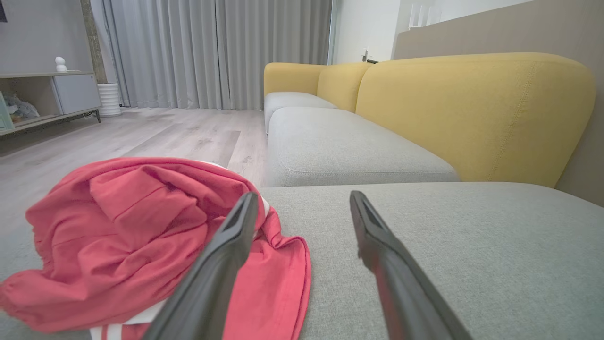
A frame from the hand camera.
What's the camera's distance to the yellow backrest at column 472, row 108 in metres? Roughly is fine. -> 0.7 meters
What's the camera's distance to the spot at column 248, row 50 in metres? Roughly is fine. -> 3.1 meters
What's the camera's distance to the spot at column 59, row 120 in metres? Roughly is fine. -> 2.2 meters
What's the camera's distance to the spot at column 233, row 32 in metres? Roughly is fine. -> 3.0 meters
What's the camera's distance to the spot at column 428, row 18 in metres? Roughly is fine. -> 1.6 meters
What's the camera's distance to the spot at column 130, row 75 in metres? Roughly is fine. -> 3.0 meters
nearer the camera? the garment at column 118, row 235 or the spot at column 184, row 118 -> the garment at column 118, row 235
